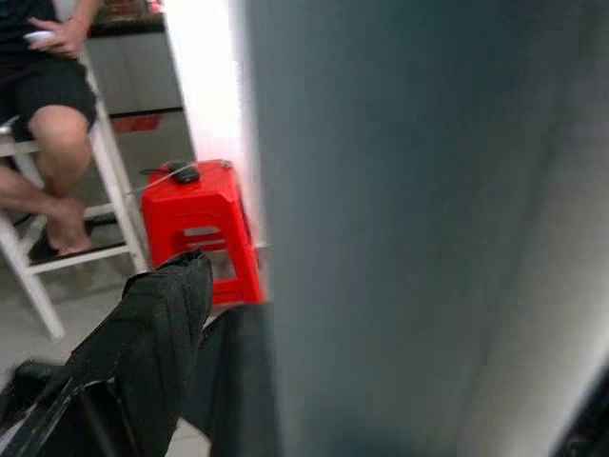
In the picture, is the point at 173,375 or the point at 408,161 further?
the point at 173,375

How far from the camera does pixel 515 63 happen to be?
0.092ft

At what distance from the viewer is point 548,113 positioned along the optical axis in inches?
1.18

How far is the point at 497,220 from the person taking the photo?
3.5cm

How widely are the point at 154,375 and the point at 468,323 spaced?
54 millimetres

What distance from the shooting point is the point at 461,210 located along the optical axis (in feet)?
0.113

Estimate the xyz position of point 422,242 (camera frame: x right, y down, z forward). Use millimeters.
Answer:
(11, 2, 37)

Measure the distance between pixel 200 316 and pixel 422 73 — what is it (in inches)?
3.05

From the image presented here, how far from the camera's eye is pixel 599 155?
3.1cm

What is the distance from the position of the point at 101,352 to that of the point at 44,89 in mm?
1191

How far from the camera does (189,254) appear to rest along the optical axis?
0.314 feet

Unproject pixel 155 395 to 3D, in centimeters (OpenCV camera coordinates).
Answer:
(-2.7, 3.0, 6.7)

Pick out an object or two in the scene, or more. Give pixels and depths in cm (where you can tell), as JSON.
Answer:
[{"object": "seated person", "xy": [49, 114], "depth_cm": 98.9}, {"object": "red stool", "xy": [200, 224]}]

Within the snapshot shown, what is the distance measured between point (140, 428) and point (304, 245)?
0.048 m

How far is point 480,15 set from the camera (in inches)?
1.05

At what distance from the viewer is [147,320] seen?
0.222ft

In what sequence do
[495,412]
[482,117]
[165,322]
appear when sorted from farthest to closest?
[165,322]
[495,412]
[482,117]

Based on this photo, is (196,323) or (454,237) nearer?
(454,237)
